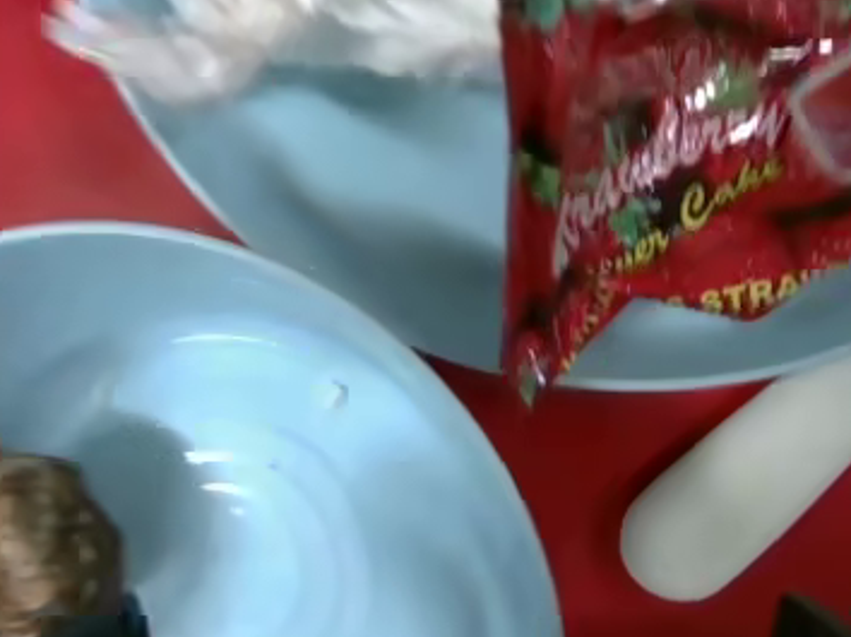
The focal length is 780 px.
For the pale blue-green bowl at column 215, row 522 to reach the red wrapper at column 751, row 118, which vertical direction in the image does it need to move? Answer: up
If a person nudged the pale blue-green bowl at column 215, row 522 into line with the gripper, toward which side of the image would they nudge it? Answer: right
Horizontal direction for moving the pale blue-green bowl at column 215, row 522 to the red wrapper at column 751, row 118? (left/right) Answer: right
